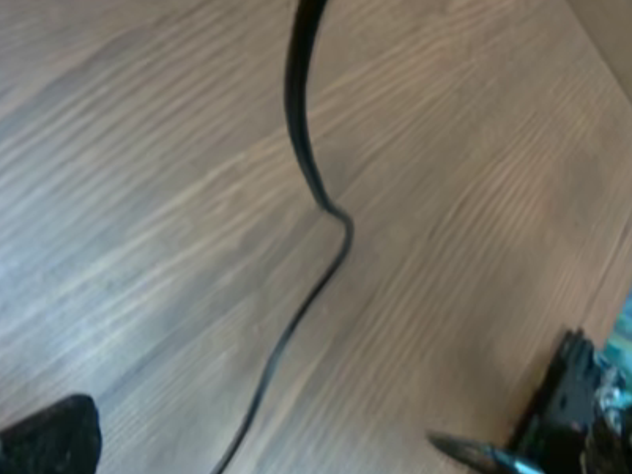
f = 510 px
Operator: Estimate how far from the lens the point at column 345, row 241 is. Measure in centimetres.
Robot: ~44.5 centimetres.
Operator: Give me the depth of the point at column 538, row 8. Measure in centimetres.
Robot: ~68.3 centimetres.
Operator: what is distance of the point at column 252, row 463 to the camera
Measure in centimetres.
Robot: ~36.4 centimetres.
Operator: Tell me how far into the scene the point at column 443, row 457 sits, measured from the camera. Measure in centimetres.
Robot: ~44.2 centimetres.
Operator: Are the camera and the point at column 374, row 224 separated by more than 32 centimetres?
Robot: Yep.
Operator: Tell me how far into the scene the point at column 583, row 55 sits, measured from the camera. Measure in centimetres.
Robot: ~71.4 centimetres.
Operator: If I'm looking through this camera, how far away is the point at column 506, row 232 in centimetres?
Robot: ~54.8 centimetres.
